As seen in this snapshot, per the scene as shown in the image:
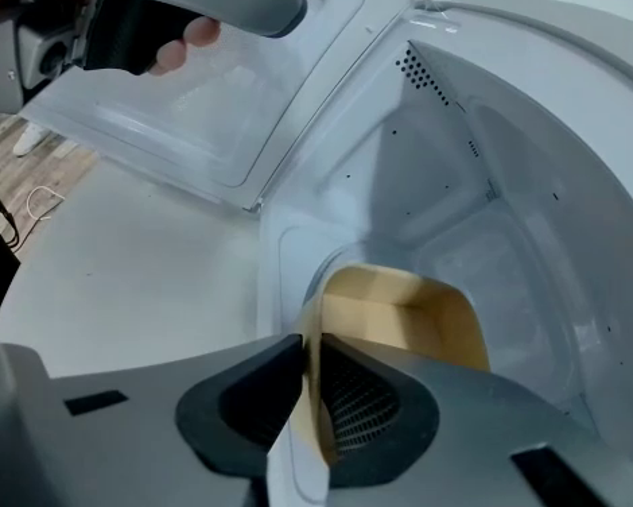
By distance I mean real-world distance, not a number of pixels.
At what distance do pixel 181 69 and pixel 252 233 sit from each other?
0.556 ft

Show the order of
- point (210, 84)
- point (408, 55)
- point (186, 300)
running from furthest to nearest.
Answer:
1. point (186, 300)
2. point (210, 84)
3. point (408, 55)

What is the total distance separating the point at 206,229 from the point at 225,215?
0.029 metres

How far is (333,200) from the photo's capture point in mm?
222

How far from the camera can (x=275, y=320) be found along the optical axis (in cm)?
16.0

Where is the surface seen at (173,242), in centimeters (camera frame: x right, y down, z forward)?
(-13.3, -0.8, 16.5)

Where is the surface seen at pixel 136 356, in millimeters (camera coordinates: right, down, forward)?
(-133, 81, 115)

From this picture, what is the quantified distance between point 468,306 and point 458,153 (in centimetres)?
15.1

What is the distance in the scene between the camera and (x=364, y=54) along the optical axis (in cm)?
9.3

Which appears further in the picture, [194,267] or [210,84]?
[194,267]

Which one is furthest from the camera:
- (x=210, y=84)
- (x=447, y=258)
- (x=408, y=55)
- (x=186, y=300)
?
(x=447, y=258)

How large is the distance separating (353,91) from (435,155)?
0.125m

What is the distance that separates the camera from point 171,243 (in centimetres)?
16.4

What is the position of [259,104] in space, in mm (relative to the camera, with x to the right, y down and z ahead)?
(-43, -111, 125)

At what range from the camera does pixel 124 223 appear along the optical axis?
139 mm

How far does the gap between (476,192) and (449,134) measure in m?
0.127

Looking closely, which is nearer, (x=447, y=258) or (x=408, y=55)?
(x=408, y=55)

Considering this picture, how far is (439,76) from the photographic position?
9.5 centimetres

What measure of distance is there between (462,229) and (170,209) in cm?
39.3

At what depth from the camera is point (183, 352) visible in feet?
0.458

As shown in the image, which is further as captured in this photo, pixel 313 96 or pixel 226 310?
pixel 226 310

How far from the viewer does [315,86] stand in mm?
112

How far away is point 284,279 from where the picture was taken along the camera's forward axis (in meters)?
0.178
